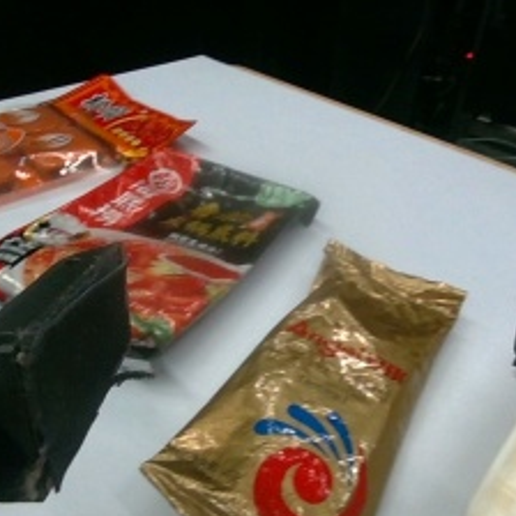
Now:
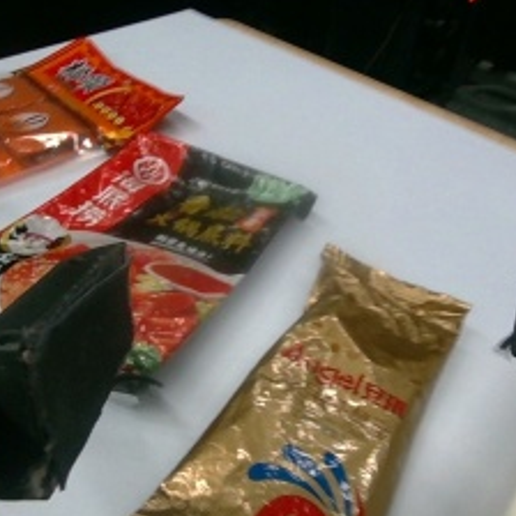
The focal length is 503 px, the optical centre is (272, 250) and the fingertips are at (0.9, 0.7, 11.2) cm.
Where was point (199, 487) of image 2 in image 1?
[207, 441]
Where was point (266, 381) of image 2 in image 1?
[271, 352]
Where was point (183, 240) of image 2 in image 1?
[194, 238]
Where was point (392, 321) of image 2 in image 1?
[392, 307]
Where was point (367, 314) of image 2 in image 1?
[368, 299]
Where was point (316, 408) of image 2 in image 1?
[320, 375]
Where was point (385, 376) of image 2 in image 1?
[386, 348]
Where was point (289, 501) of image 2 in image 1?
[293, 451]
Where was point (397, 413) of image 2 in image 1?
[397, 380]
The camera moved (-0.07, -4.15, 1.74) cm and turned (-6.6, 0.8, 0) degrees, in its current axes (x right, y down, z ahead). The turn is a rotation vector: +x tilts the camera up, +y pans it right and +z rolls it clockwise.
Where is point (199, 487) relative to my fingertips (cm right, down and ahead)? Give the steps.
In image 1: (207, 441)
Lens distortion: small
Without the rotation = (207, 441) rotated by (6.6, -0.8, 0) degrees = (202, 377)
Shift in y = 377 - 487 = -110 px
Pixels from centre = 377 - 250 = 127 px
Depth = (focal length * move down - pixels from centre * move ahead) / shift = (503 * (-4.15) - 127 * 1.74) / (-110) = (-2087.45 - 220.98) / (-110) = -2308.43 / (-110) = 21.0 cm
Right of the camera = (x - centre x) * depth / focal length = (199 - 272) * 21.0 / 503 = -3.0 cm
Down from the camera = (y - centre y) * depth / focal length = (487 - 250) * 21.0 / 503 = 9.9 cm
Offset = (right, down, depth) - fingertips = (-3.0, 9.9, 21.0) - (0.9, 0.7, 11.2) = (-3.9, 9.2, 9.8) cm
Between the fingers? no
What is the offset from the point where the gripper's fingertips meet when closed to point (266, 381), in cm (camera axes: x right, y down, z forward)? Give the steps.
In image 1: (271, 352)
Lens distortion: small
Without the rotation = (271, 352) rotated by (6.6, -0.8, 0) degrees = (264, 293)
Shift in y = 293 - 381 = -88 px
Pixels from centre = 293 - 250 = 43 px
Depth = (focal length * move down - pixels from centre * move ahead) / shift = (503 * (-4.15) - 43 * 1.74) / (-88) = (-2087.45 - 74.82) / (-88) = -2162.27 / (-88) = 24.6 cm
Right of the camera = (x - centre x) * depth / focal length = (266 - 272) * 24.6 / 503 = -0.3 cm
Down from the camera = (y - centre y) * depth / focal length = (381 - 250) * 24.6 / 503 = 6.4 cm
Offset = (right, down, depth) - fingertips = (-0.3, 6.4, 24.6) - (0.9, 0.7, 11.2) = (-1.2, 5.7, 13.4) cm
Between the fingers? no
